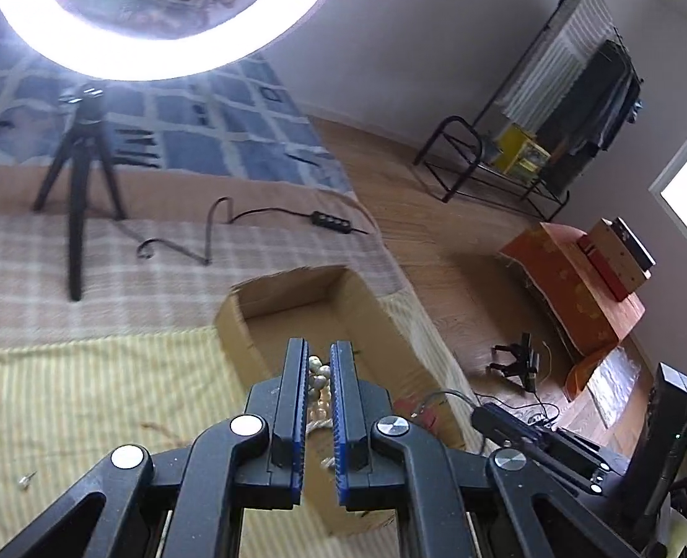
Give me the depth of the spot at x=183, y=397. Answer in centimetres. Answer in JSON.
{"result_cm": 31.3}
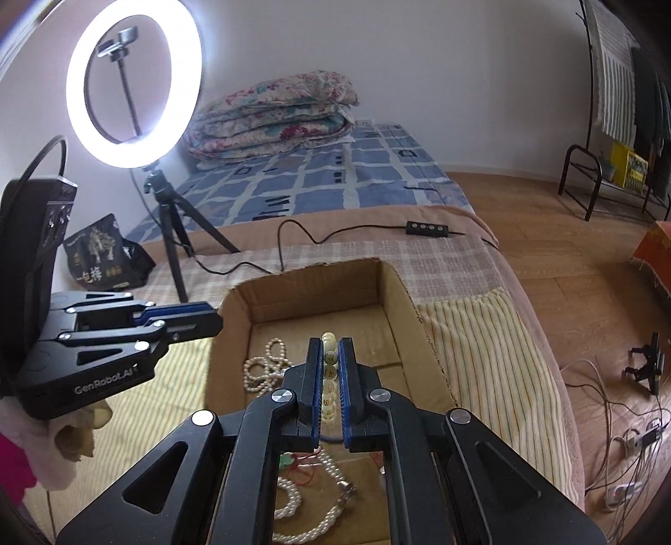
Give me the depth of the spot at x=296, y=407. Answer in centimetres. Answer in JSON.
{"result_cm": 7.6}
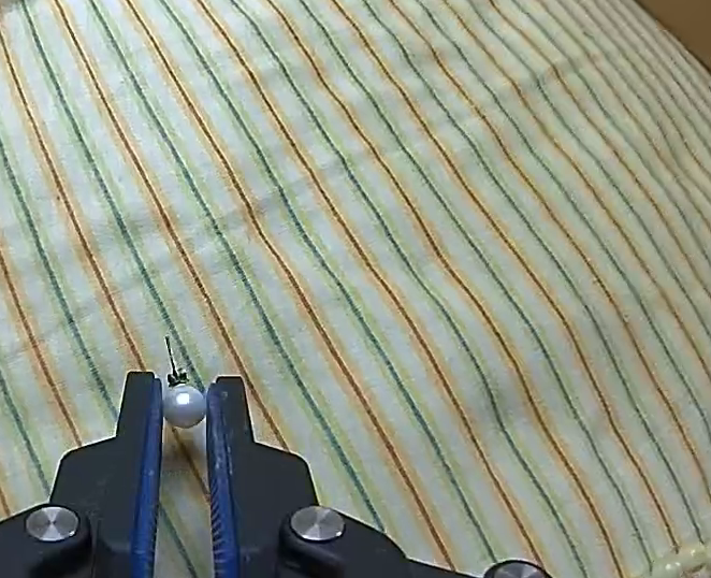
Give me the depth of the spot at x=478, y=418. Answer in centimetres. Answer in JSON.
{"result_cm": 14.5}
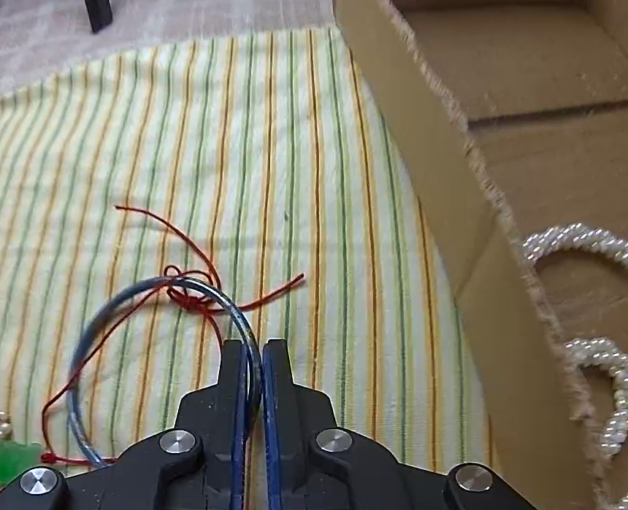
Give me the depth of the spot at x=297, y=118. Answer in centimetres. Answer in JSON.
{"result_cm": 17.6}
